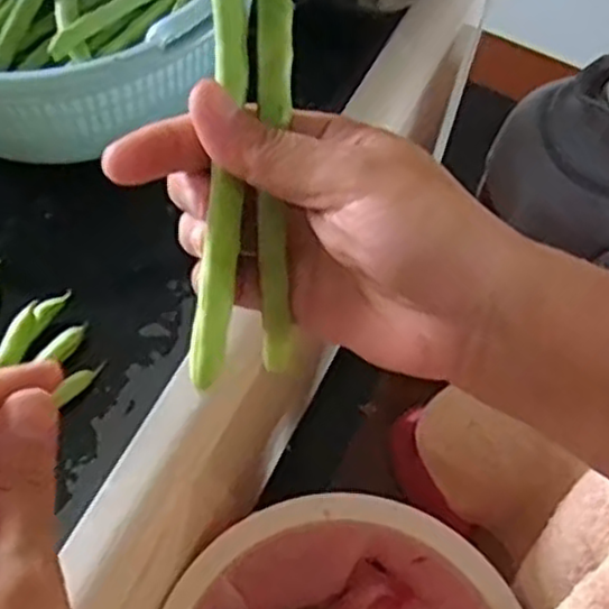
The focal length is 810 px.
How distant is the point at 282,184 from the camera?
0.250 meters

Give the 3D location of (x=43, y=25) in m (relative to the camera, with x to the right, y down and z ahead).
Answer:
(-0.147, -0.158, 0.453)

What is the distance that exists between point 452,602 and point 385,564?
2.36 inches

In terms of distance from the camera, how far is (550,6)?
166.1 centimetres

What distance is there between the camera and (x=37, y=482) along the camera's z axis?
23.1cm

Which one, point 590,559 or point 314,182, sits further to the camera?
point 590,559

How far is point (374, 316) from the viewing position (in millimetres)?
267

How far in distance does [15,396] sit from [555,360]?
163 millimetres

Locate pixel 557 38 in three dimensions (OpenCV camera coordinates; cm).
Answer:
(54.3, -56.9, 170.7)

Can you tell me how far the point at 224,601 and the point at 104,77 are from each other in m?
0.342

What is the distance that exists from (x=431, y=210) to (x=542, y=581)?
0.314m

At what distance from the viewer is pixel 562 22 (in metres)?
1.674

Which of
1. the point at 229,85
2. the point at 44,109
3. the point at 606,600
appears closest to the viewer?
the point at 229,85

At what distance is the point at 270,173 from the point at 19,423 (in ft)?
0.343

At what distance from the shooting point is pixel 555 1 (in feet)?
5.396

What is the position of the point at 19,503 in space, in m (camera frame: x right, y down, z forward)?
(-0.078, 0.054, 0.224)

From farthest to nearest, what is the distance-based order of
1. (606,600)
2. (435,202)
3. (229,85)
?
(606,600)
(229,85)
(435,202)

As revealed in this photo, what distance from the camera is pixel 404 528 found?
20.28 inches

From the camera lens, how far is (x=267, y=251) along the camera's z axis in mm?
279

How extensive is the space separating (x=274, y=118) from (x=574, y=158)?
0.354 m

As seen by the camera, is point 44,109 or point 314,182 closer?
point 314,182

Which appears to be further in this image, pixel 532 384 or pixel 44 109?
pixel 44 109

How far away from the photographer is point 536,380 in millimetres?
255
